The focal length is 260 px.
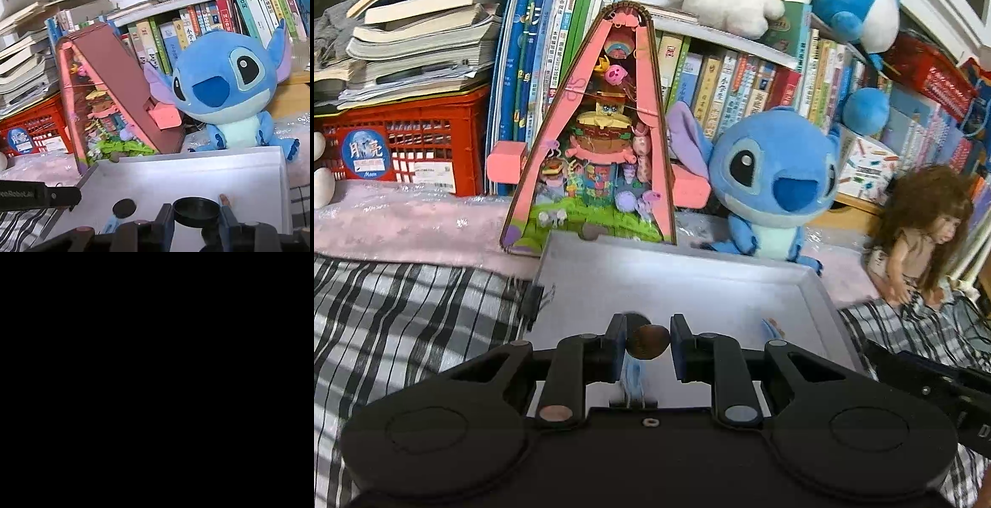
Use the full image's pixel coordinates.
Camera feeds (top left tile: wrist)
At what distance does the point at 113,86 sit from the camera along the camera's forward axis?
365 mm

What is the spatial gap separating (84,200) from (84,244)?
1.068 feet

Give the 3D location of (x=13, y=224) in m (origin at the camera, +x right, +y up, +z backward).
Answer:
(-0.256, -0.164, -0.395)

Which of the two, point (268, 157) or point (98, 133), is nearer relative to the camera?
point (268, 157)

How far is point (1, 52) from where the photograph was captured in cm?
47.7

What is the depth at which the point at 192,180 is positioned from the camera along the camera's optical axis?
35.0 cm

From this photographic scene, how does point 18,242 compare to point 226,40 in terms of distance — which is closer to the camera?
point 226,40

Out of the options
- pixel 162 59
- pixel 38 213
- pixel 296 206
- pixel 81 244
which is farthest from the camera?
pixel 162 59

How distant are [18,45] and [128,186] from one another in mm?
353

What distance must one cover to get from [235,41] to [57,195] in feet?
0.853

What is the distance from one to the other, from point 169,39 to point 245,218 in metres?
0.342

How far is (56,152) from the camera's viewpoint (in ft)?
1.894

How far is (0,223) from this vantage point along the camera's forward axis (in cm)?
40.9

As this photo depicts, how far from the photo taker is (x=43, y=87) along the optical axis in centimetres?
48.4

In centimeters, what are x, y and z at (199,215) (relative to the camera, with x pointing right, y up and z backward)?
(2.2, -4.4, -12.5)

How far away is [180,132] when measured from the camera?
17.84 inches

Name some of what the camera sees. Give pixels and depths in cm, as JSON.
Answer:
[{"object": "white tray", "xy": [256, 170], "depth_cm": 32.5}, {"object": "black round cap", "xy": [196, 211], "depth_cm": 12.9}]

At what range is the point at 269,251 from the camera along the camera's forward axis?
67mm
